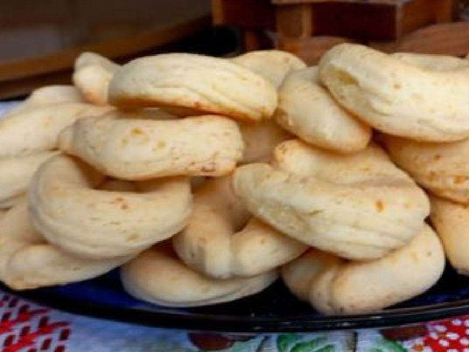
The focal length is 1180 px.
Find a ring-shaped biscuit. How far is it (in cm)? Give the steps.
Position in the image: (334, 198)
Opposite edges: (232, 178), (424, 216)
Size in the image = √((424 − 232)² + (216 − 178)²) = 196 px
Physical size ≈ 6.5 cm
Distance = focal length × physical size ÷ size in the image = 1180 × 6.5 ÷ 196 = 39.1 cm
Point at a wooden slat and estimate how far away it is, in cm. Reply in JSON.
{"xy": [337, 16], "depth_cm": 72.7}
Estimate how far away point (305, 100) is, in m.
0.413
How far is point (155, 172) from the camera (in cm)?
39.5
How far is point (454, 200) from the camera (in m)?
0.417
